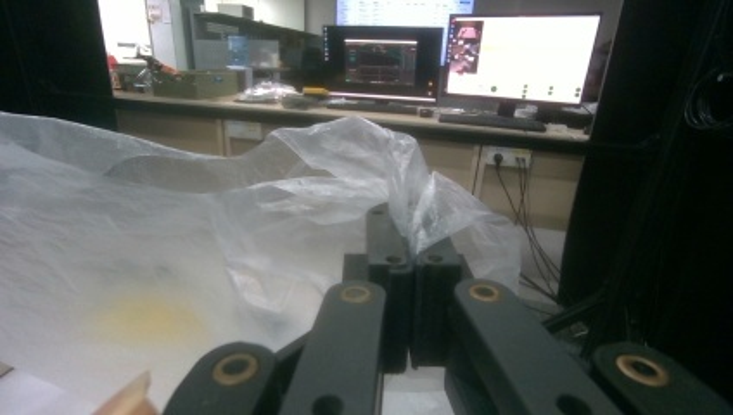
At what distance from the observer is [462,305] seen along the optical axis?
70mm

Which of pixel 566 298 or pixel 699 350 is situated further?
pixel 566 298

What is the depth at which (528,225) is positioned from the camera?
1.643 metres

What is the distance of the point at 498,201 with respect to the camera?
5.432 feet

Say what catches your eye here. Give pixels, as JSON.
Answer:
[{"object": "plastic bag", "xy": [215, 225]}]

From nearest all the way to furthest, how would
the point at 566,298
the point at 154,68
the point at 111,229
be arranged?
the point at 111,229 < the point at 566,298 < the point at 154,68

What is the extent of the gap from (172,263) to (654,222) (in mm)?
1258

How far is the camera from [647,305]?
3.738ft

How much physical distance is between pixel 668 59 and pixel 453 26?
94.0 centimetres

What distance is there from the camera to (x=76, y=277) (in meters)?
0.198

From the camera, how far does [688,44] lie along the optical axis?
0.971 meters

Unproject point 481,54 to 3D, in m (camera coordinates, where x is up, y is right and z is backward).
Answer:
(0.695, 0.524, -1.701)

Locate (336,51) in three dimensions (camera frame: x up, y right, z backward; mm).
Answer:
(817, -155, -1958)

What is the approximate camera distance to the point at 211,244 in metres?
0.196

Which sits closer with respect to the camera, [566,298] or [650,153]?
[650,153]

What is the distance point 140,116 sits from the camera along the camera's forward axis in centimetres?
181.6

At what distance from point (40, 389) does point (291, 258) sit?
367 mm

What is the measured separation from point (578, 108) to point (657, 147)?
649mm
